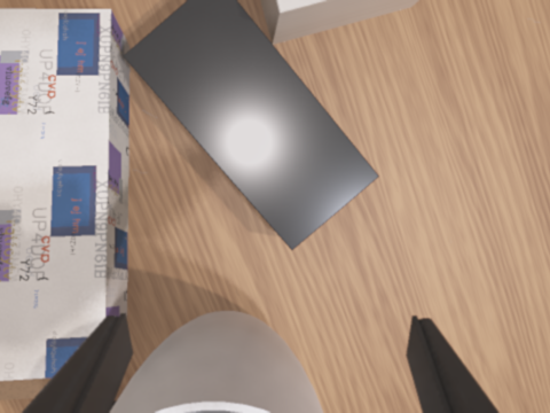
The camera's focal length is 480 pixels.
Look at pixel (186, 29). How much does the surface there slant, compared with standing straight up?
About 90 deg

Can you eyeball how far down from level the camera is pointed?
About 82 deg

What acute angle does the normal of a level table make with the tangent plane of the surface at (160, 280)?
About 90 deg

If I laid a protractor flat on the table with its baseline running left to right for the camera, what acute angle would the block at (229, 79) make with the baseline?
About 50 deg

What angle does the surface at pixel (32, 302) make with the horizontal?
About 17 deg

